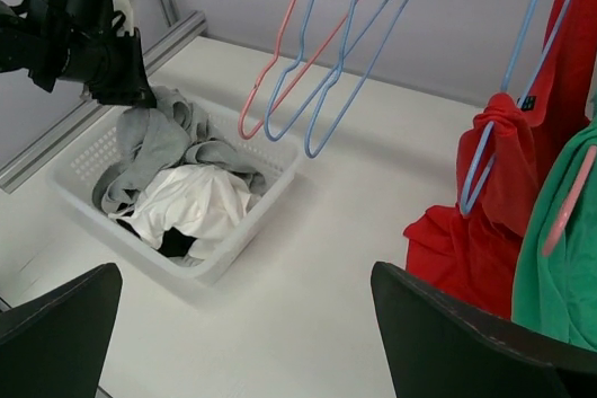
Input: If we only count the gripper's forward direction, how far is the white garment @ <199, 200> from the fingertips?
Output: 12 inches
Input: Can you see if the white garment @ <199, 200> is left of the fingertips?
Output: yep
